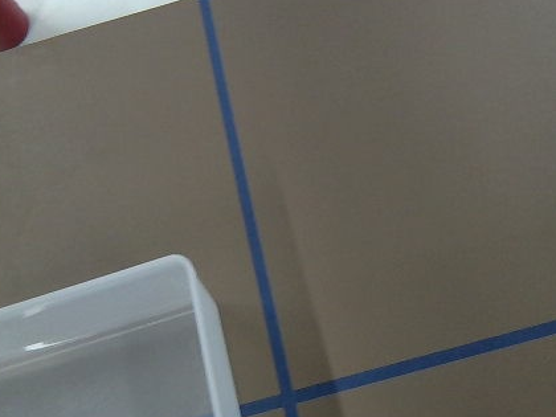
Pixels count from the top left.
Of the pair pixel (80, 41) and pixel (376, 168), the one farther out is pixel (80, 41).
The distance from the camera to pixel (380, 31) exceeds that to pixel (237, 399) by 10 cm.
The z-distance from the camera to pixel (211, 274) is 52 cm.
From the viewpoint of this photo, pixel (309, 391) is 48 cm away.
